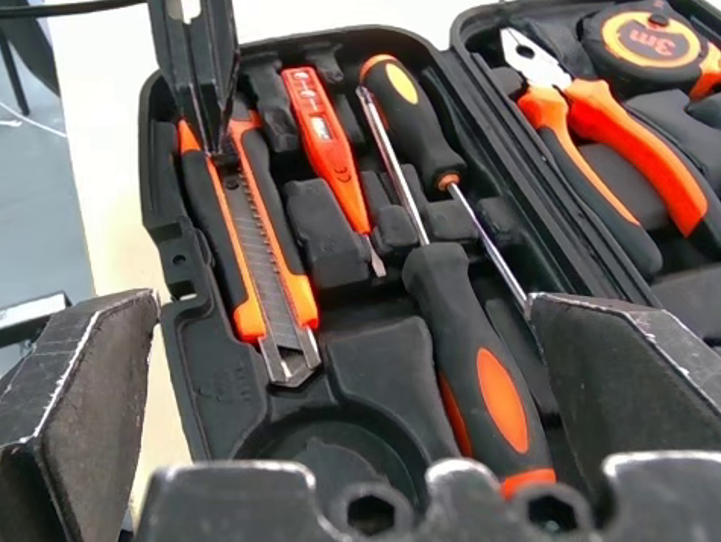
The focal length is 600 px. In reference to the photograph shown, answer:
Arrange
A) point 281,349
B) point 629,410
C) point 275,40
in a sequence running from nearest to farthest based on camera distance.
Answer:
point 629,410 < point 281,349 < point 275,40

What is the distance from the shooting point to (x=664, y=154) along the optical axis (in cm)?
25.6

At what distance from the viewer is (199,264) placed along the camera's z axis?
0.21 m

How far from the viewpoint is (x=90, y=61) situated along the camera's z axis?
32.2cm

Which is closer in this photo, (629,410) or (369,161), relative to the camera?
(629,410)

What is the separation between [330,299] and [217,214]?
5.5 centimetres

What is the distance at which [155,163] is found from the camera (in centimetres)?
24.0

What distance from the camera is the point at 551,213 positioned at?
0.23m

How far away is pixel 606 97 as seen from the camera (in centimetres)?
27.3

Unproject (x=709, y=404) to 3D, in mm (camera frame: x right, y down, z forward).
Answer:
(35, 14, 64)

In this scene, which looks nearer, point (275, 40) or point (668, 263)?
point (668, 263)

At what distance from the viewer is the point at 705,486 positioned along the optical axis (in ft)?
0.16

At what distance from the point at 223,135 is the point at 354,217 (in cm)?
6.7

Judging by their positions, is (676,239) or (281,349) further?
(676,239)

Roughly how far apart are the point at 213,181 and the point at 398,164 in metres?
0.07

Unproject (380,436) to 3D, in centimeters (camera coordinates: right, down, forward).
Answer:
(0.6, 5.1, 18.5)

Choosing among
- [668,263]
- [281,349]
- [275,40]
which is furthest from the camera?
[275,40]

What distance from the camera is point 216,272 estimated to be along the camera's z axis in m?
0.22

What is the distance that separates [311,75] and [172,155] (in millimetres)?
80

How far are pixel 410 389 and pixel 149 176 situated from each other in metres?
0.13

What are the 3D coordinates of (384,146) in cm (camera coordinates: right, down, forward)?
(1.0, -5.2, 25.4)

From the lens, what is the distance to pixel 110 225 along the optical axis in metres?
0.25

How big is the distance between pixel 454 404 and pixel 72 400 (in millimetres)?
145
